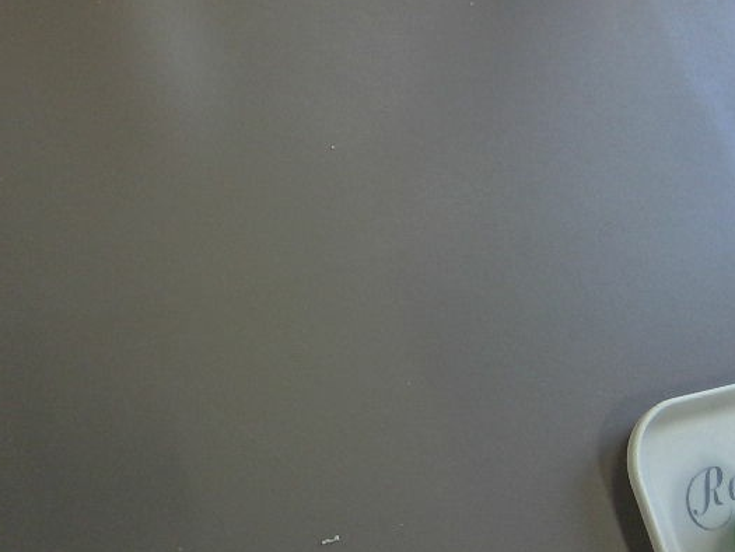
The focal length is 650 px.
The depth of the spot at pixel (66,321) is 286 mm.
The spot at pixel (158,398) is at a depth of 281 mm.
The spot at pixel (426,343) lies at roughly 317 mm from the camera.
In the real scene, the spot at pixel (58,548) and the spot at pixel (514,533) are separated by 192 mm, point to point.
